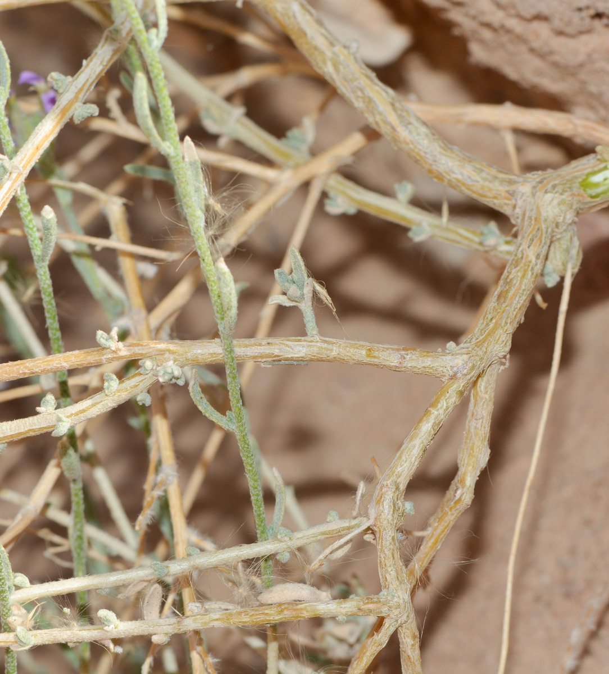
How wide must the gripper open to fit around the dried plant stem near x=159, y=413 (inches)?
Roughly 0.1 inches.
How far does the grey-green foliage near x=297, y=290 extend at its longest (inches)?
Roughly 0.5 inches.
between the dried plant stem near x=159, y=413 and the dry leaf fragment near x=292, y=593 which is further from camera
The dried plant stem.
